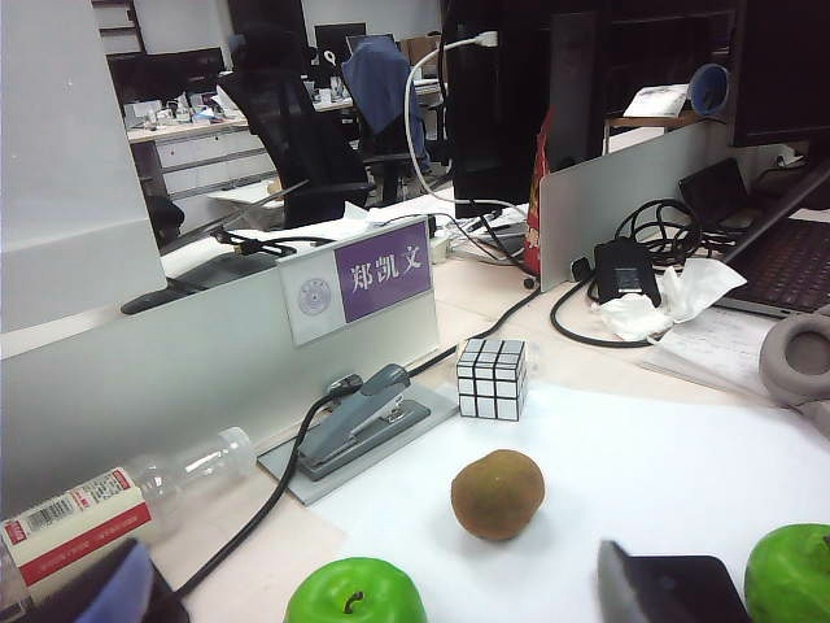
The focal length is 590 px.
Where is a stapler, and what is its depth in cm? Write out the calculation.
Location: (370, 415)
Edge pixels: (299, 455), (402, 393)
Span in the image = sqrt((402 - 299)**2 + (455 - 393)**2) = 120 px
True span ~ 10.8 cm
Depth = focal length * true span / span in the image = 590 * 10.8 / 120 = 53.1 cm
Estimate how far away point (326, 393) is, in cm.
60.0
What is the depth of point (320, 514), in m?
0.473
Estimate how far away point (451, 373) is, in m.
0.649
